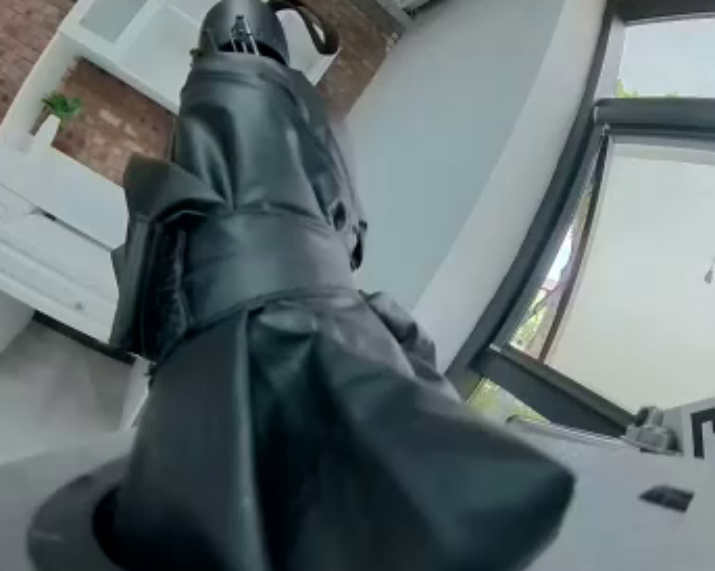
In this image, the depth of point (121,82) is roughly 1.018 meters.
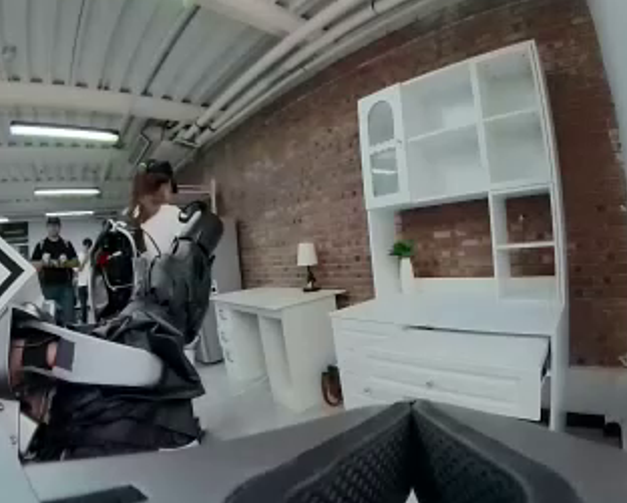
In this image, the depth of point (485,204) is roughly 1.437 meters.
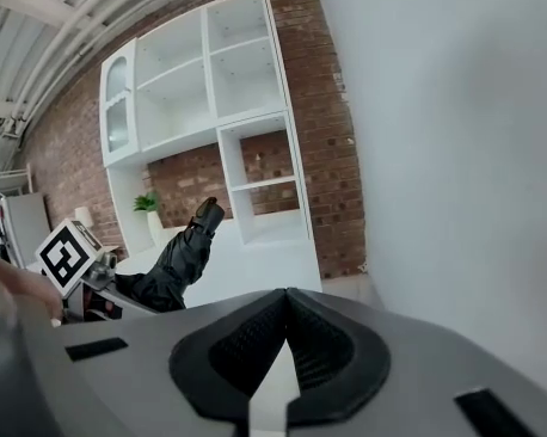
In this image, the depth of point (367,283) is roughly 1.021 meters.
